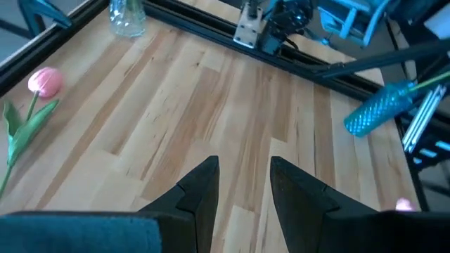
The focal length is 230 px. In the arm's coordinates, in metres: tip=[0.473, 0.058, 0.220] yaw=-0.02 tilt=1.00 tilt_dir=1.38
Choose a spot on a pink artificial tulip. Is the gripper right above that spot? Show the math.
Pink artificial tulip: pixel (46, 81)
Going straight down, the gripper lands at: (189, 246)
Gap right in the picture: about -0.233 m
Gap up in the picture: about 0.199 m
Picture right, in the arm's axes = (cos(yaw), sin(yaw)) = (cos(-0.02), sin(-0.02)) = (1.000, -0.020)
Picture up, in the arm's axes = (-sin(yaw), cos(yaw)) = (0.020, 1.000)
Move = gap right * picture right + gap up * picture up = -0.233 * (1.000, -0.020) + 0.199 * (0.020, 1.000) = (-0.229, 0.204) m
Goal = tip + move = (0.473, 0.058) + (-0.229, 0.204) = (0.244, 0.262) m
Distance to move = sqrt((-0.229)^2 + 0.204^2) = 0.307 m
Lined up (within 0.02 m)? 0.307 >= 0.02, so no
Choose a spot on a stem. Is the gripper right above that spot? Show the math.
Stem: pixel (36, 92)
Going straight down, the gripper lands at: (189, 246)
Gap right in the picture: about -0.241 m
Gap up in the picture: about 0.183 m
Picture right, in the arm's axes = (cos(yaw), sin(yaw)) = (cos(-0.02), sin(-0.02)) = (1.000, -0.020)
Picture up, in the arm's axes = (-sin(yaw), cos(yaw)) = (0.020, 1.000)
Move = gap right * picture right + gap up * picture up = -0.241 * (1.000, -0.020) + 0.183 * (0.020, 1.000) = (-0.237, 0.188) m
Goal = tip + move = (0.473, 0.058) + (-0.237, 0.188) = (0.236, 0.246) m
Distance to move = sqrt((-0.237)^2 + 0.188^2) = 0.303 m
Lined up (within 0.02 m)? 0.303 >= 0.02, so no
